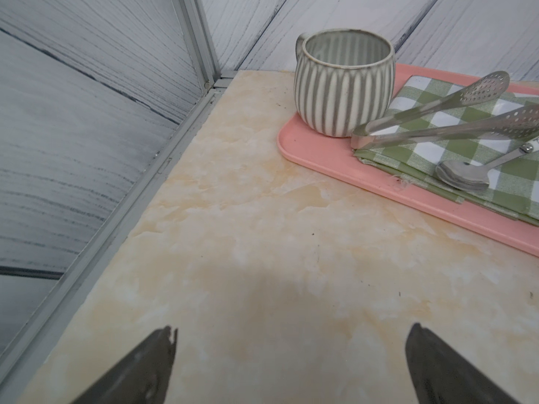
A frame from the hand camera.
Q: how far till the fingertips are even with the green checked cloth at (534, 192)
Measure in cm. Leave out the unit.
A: 11.3
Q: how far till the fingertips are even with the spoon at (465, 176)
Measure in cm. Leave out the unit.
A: 12.0
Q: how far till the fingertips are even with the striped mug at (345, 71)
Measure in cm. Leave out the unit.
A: 17.6
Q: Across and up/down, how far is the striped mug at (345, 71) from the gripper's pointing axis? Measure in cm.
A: right by 5.5, up by 8.0
